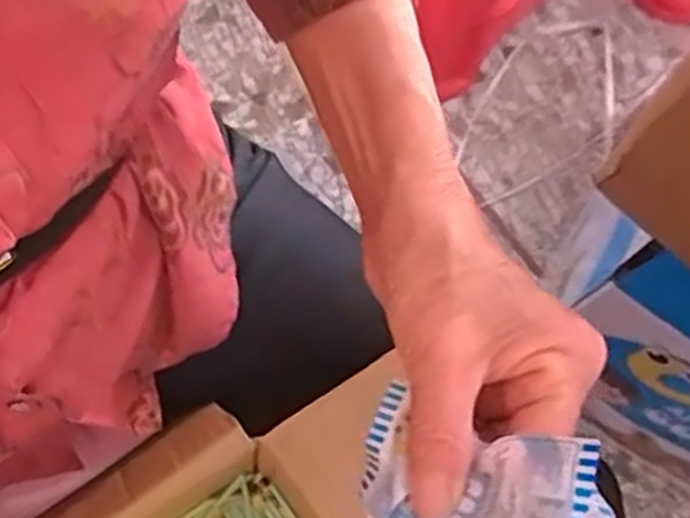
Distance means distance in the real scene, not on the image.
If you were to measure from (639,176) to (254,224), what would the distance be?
25.0 centimetres

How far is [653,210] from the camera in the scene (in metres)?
0.588

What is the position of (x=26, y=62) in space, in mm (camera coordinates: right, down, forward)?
(-93, -57, 247)

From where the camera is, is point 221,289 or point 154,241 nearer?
point 154,241

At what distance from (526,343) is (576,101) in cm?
99.2

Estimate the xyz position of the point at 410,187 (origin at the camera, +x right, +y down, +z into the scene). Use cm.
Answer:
(2.3, -2.5, 31.5)

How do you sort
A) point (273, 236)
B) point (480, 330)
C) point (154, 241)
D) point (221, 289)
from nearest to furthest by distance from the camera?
1. point (480, 330)
2. point (154, 241)
3. point (221, 289)
4. point (273, 236)

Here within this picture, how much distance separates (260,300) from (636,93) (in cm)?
87.4

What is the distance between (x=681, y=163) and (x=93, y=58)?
392mm

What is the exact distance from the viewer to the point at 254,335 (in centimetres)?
52.1

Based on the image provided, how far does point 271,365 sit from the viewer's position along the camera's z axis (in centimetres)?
51.6

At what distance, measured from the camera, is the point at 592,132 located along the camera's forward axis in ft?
3.945

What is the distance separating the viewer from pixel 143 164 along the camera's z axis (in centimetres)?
41.1

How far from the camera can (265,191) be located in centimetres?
56.1

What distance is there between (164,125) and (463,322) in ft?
0.705

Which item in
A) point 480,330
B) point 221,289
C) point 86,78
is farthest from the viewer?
point 221,289

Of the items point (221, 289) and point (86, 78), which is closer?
point (86, 78)

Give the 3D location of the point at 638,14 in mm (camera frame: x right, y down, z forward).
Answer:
(403, -335, 1276)

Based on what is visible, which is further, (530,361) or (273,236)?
(273,236)

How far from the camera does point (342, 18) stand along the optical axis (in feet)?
1.140

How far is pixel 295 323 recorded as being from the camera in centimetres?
51.8

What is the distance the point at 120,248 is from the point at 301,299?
160 millimetres

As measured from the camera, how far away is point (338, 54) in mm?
350
